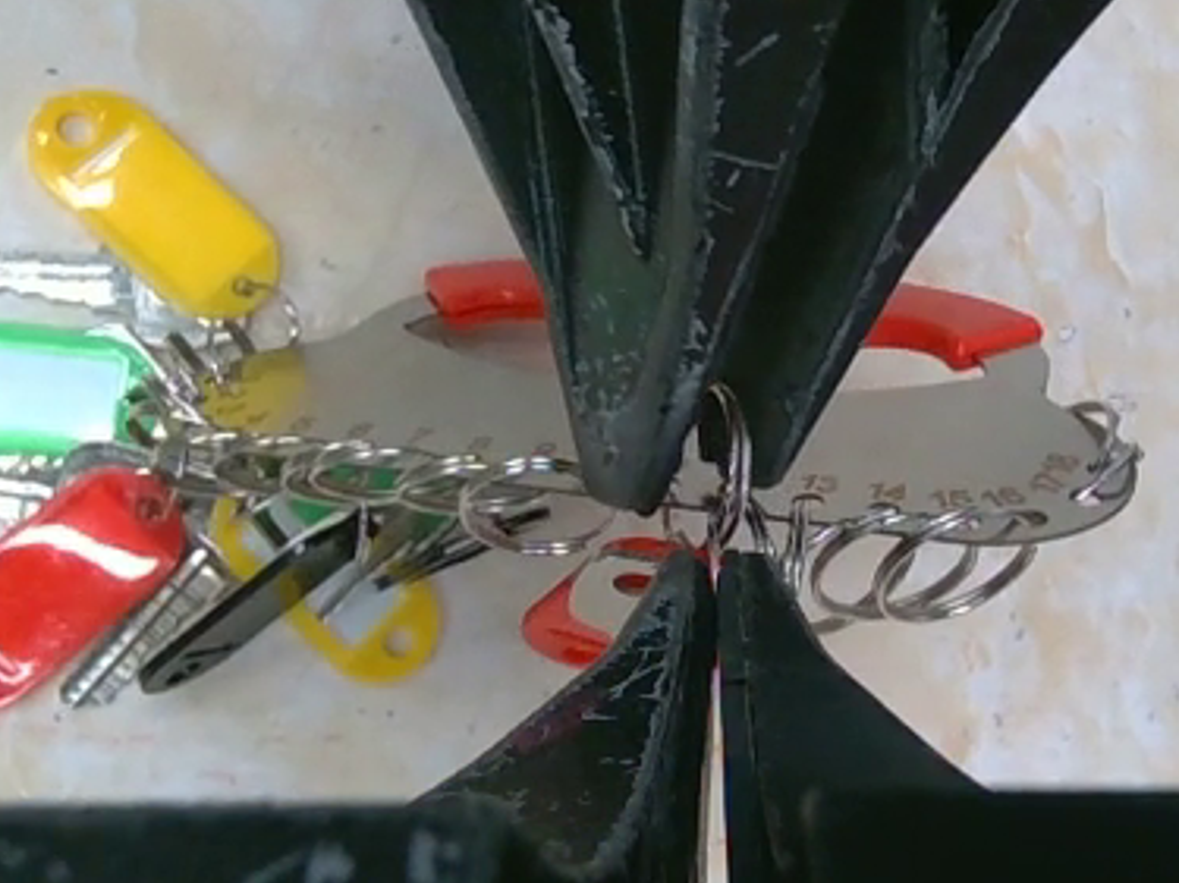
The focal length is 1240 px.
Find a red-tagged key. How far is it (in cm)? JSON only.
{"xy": [61, 579], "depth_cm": 19.9}
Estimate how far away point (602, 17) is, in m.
0.122
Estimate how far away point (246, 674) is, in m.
0.222
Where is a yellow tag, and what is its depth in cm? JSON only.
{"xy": [146, 196], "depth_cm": 21.6}
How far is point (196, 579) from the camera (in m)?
0.213
